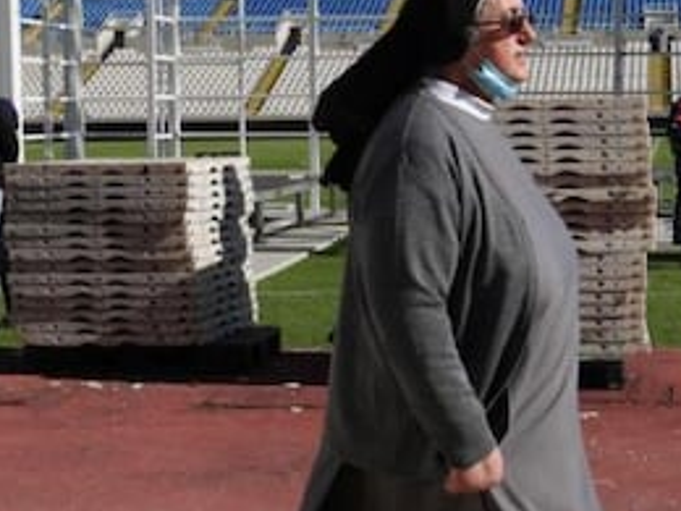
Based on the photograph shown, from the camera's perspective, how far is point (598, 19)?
228 feet

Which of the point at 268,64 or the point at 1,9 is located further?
the point at 268,64

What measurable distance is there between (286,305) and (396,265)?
12.3m

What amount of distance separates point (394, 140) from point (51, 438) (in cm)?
659

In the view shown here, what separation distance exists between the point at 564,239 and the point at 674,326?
10.3 meters

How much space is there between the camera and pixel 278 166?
122 ft

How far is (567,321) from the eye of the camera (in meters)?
4.57

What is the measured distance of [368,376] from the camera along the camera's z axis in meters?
4.53

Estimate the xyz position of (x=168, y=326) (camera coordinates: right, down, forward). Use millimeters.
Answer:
(-975, 407, 12852)

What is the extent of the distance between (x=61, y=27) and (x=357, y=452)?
1417 cm

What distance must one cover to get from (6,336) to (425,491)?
35.4ft

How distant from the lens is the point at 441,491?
4.44 metres

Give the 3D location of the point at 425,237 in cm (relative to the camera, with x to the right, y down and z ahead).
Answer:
(17, -4, 432)

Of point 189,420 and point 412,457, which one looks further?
point 189,420

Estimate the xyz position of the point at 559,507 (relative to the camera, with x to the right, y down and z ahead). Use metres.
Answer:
(0.45, 0.52, 4.51)

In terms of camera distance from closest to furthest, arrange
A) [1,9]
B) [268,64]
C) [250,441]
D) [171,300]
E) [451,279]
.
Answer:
[451,279], [250,441], [171,300], [1,9], [268,64]

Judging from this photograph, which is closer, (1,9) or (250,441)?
(250,441)

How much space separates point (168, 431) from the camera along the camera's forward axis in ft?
35.8

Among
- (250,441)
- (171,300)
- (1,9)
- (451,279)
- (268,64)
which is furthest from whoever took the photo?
(268,64)

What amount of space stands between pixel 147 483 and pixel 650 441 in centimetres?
239

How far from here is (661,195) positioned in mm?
26443

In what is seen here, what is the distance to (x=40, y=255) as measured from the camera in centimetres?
1296

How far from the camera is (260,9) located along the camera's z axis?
255ft
